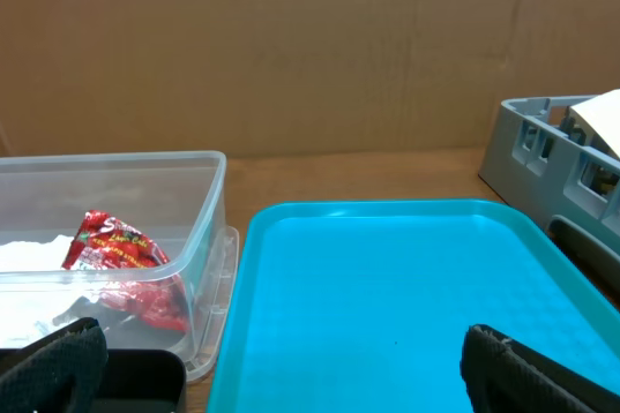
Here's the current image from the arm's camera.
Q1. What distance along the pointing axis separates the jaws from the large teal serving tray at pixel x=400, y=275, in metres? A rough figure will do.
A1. 0.22m or so.

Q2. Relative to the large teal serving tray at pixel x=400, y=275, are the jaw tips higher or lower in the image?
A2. The jaw tips are lower in the image.

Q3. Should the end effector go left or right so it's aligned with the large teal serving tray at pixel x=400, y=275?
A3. Should be right.

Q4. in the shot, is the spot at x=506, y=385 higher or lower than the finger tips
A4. In the shot, the spot at x=506, y=385 appears lower than the finger tips.

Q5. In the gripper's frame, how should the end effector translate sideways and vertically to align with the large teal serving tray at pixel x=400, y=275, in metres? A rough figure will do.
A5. Move 0.11m to the right and 0.14m down.

